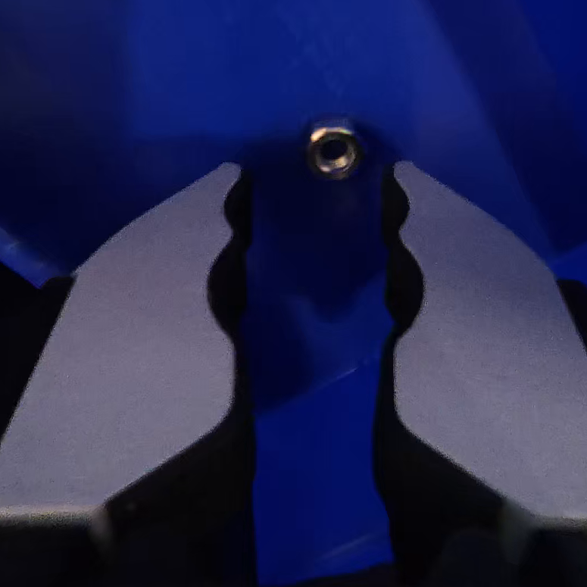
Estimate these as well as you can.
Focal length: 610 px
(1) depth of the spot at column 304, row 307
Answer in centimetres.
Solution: The spot at column 304, row 307 sits about 17.7 centimetres away.
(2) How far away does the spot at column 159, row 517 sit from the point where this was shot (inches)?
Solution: About 2.8 inches.
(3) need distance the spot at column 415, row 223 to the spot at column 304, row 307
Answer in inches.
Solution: Around 3.0 inches, point to point.
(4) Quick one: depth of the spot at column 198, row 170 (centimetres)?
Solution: About 14.5 centimetres from the camera.
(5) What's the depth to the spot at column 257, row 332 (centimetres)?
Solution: 18.3 centimetres or so.
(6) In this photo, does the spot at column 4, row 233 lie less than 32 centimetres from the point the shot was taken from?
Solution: yes
